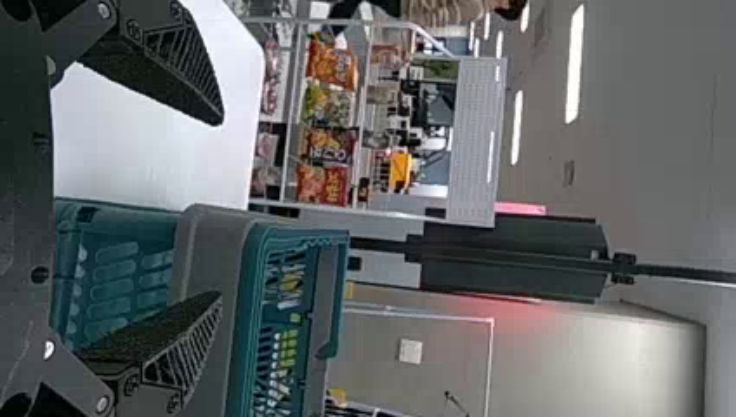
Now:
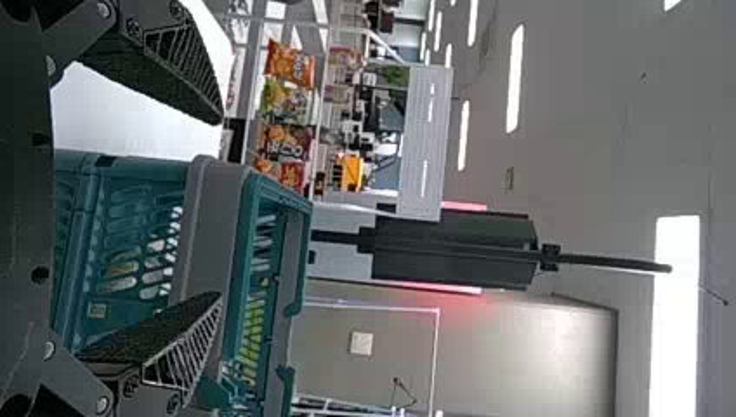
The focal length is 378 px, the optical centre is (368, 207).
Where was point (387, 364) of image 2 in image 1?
[438, 374]
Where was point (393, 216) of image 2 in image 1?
[442, 222]
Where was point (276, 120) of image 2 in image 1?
[319, 124]
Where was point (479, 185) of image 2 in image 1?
[534, 179]
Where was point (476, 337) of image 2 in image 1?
[535, 349]
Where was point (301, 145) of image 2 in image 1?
[344, 148]
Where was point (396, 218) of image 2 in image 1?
[446, 223]
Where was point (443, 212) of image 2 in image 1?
[498, 217]
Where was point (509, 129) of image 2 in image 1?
[568, 119]
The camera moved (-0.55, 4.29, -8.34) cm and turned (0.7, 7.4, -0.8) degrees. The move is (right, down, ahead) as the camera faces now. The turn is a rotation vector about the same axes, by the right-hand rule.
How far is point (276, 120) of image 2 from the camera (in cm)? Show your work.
In image 1: (319, 124)
Lens distortion: small
Corrected for the turn = (319, 124) rotated by (-0.7, -7.4, 0.8) degrees = (270, 126)
Parallax in x = 270 − 276 = -6 px, too small to triangulate
Depth by eye ≈ 162.8 cm
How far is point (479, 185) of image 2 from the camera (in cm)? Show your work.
In image 1: (534, 179)
Lens distortion: small
Corrected for the turn = (534, 179) rotated by (-0.7, -7.4, 0.8) degrees = (479, 187)
Parallax in y = 187 − 185 = 2 px, too small to triangulate
Depth by eye ≈ 502.1 cm
